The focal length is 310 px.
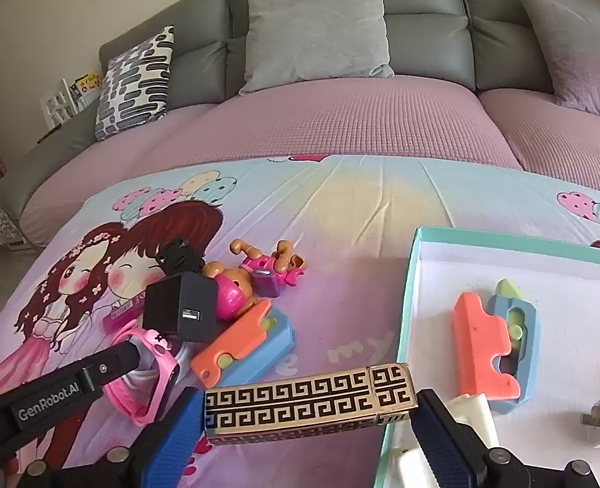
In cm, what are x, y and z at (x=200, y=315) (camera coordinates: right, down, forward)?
(-6.2, 4.3, 18.4)

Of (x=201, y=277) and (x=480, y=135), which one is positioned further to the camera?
(x=480, y=135)

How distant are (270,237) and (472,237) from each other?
0.169 metres

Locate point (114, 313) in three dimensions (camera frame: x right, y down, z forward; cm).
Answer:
(-17.4, 5.7, 25.1)

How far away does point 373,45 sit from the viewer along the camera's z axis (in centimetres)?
67.3

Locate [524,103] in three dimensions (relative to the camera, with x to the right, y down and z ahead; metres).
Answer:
(0.494, -0.350, 0.525)

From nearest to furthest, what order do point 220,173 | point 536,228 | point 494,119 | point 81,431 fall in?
point 81,431 → point 536,228 → point 220,173 → point 494,119

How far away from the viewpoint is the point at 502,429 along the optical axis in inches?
4.76

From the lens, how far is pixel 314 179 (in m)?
0.343

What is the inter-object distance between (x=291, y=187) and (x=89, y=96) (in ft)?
5.990

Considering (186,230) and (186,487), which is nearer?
(186,487)

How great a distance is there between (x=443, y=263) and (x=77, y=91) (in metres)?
2.023

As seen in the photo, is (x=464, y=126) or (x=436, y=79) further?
(x=436, y=79)

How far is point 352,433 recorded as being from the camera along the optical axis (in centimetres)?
14.7

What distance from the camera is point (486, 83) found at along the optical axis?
0.702m

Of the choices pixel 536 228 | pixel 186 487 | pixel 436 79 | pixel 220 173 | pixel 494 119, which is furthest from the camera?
pixel 436 79

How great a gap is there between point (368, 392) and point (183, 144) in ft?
2.057

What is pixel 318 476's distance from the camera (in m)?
0.132

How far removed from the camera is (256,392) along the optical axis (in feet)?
0.347

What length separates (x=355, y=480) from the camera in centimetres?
12.6

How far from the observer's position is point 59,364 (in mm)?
227

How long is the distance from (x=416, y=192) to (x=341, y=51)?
23.42 inches

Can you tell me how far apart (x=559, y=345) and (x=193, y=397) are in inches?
8.38
